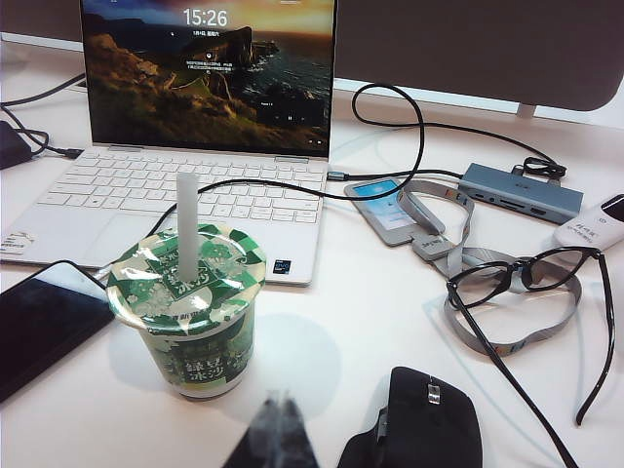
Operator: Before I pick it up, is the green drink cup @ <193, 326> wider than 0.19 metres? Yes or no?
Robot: No
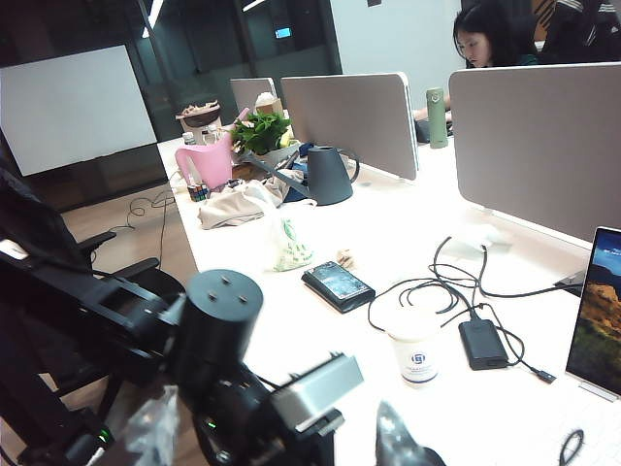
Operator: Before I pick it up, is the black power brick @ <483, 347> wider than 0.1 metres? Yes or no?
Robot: No
